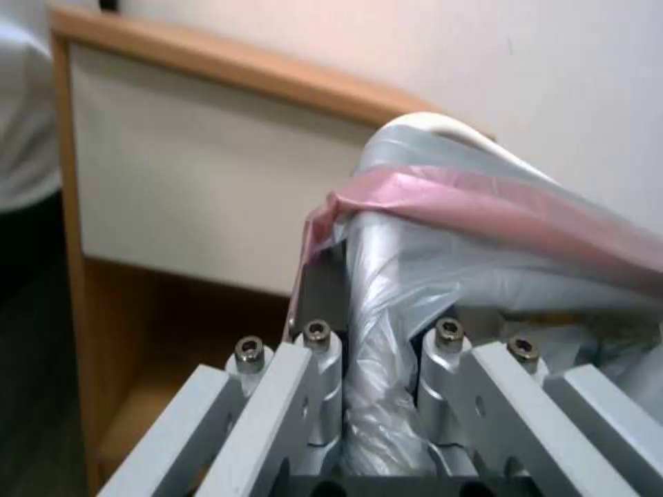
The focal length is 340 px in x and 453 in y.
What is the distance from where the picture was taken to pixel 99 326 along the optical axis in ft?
1.219

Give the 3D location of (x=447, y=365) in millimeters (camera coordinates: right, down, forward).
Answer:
(32, 24, 92)

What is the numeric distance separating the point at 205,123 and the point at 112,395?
0.311 meters

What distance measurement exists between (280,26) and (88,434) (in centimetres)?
51.5

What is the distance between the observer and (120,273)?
15.92 inches

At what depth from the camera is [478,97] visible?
2.027 ft

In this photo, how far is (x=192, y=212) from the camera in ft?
1.039

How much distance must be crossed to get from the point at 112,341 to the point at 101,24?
27.2 centimetres

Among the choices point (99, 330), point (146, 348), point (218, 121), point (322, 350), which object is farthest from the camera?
point (146, 348)

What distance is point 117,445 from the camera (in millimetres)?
426

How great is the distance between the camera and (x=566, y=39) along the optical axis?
1.956 feet

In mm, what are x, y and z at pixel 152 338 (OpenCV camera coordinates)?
(-285, 110, 542)

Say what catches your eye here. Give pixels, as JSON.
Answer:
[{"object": "bag", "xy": [376, 387]}]

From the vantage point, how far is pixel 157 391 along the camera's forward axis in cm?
49.1

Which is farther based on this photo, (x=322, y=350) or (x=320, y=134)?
(x=320, y=134)

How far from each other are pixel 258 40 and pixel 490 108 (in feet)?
1.395

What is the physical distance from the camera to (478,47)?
23.33 inches

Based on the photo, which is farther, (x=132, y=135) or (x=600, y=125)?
(x=600, y=125)
